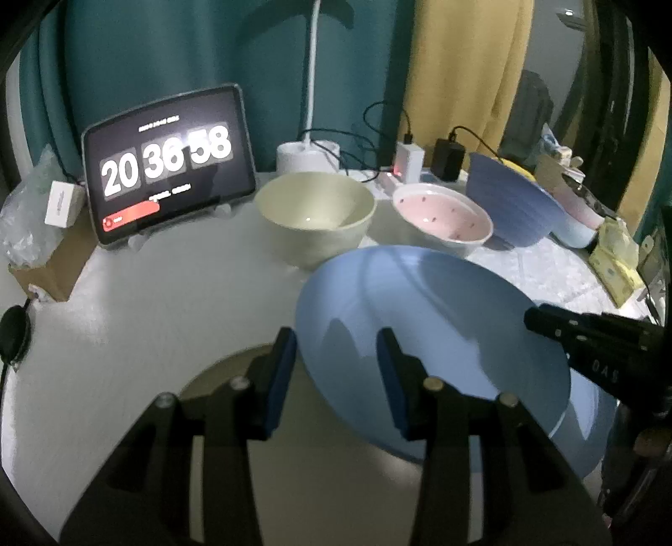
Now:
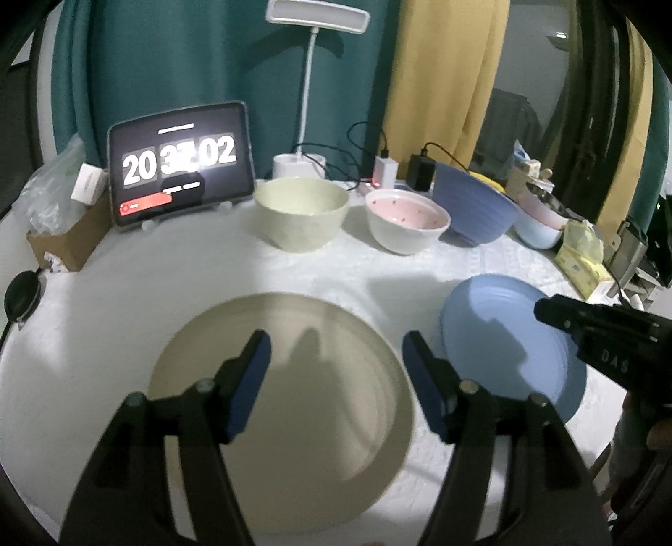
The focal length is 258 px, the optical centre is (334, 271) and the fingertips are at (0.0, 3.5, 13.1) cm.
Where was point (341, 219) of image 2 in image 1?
[367, 230]
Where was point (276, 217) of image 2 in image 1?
[287, 233]
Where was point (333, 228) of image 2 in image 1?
[356, 240]
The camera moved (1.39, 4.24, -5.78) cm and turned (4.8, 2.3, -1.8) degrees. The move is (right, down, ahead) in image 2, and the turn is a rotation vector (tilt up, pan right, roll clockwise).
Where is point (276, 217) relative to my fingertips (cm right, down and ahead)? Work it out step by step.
In image 1: (287, 233)
Lens distortion: small
Corrected for the turn = (287, 233) rotated by (-4.8, -2.3, 1.8) degrees = (278, 253)
Disparity in y = 253 - 217 = 36 px
Pixels from centre = 253 - 271 = -18 px
Depth = (focal length · move down - pixels from centre · move ahead) / disparity = (258 · 4.24 - (-18) · (-5.78)) / 36 = (1093.92 - 104.04) / 36 = 989.88 / 36 = 27.5 cm
Right of the camera ≈ -6.3 cm
Down from the camera ≈ -5.9 cm
Offset = (right, down, depth) - fingertips = (-6.3, -5.9, 27.5) - (0.0, 3.5, 13.1) = (-6.3, -9.4, 14.4) cm
Between the fingers? no
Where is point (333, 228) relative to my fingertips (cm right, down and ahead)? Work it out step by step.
In image 1: (356, 240)
Lens distortion: small
Corrected for the turn = (356, 240) rotated by (-4.8, -2.3, 1.8) degrees = (346, 262)
Disparity in y = 262 - 228 = 34 px
Pixels from centre = 262 - 271 = -9 px
Depth = (focal length · move down - pixels from centre · move ahead) / disparity = (258 · 4.24 - (-9) · (-5.78)) / 34 = (1093.92 - 52.02) / 34 = 1041.9 / 34 = 30.6 cm
Right of the camera = (x - centre x) · depth / focal length = (333 - 334) · 30.6 / 258 = -0.1 cm
Down from the camera = (y - centre y) · depth / focal length = (228 - 271) · 30.6 / 258 = -5.1 cm
Offset = (right, down, depth) - fingertips = (-0.1, -5.1, 30.6) - (0.0, 3.5, 13.1) = (-0.1, -8.6, 17.5) cm
Between the fingers? no
